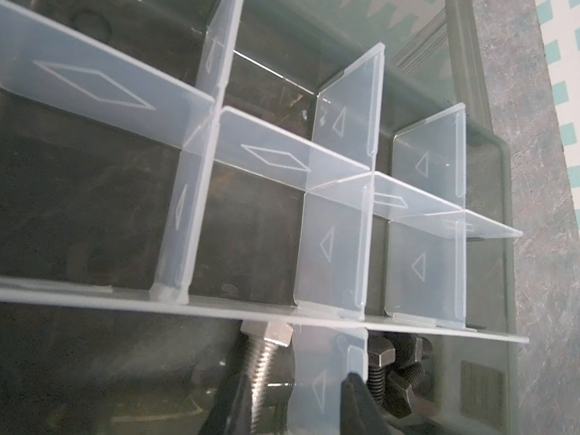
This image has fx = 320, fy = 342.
Question: If the shiny silver hex-head screw located at (266,356) drifted to the right in the image, would it gain clearance from the translucent dividers located at (110,82)?
Answer: Yes.

Question: Looking at this photo's reflection in a mirror, which side of the picture is the translucent dividers located at (110,82) on, left or right?
Answer: Right.

